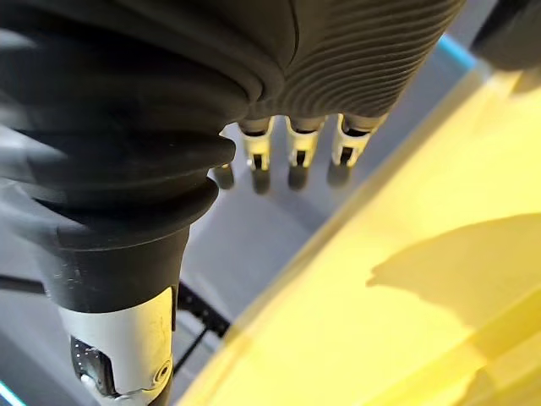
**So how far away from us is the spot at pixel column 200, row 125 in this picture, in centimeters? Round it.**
The depth of the spot at pixel column 200, row 125 is 6 centimeters.

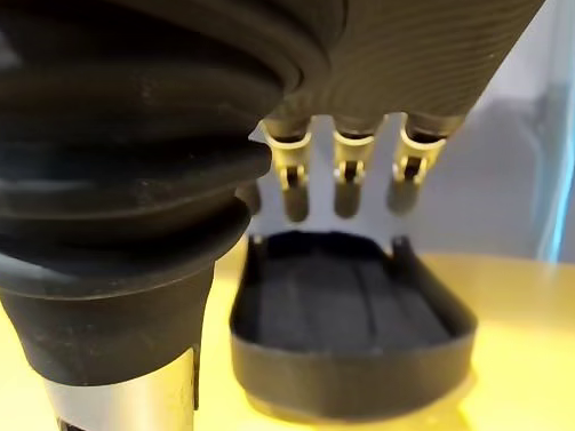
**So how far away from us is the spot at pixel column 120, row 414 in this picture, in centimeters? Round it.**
The depth of the spot at pixel column 120, row 414 is 7 centimeters.

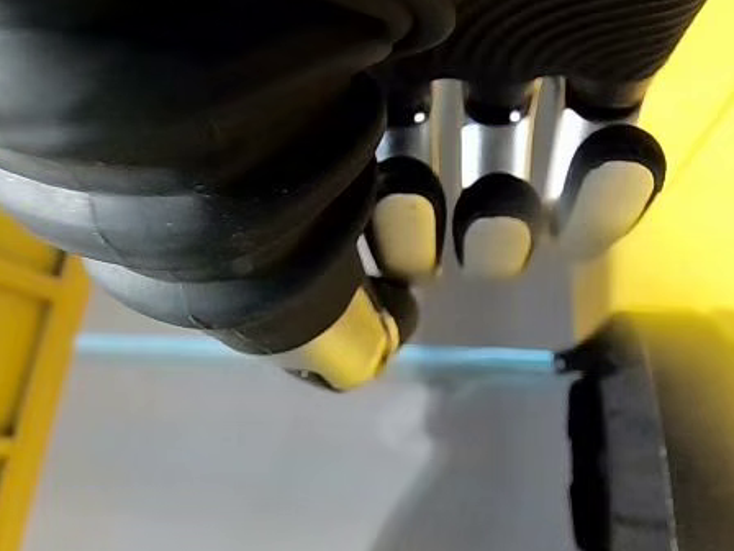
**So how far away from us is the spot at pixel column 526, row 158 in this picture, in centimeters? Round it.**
The depth of the spot at pixel column 526, row 158 is 11 centimeters.

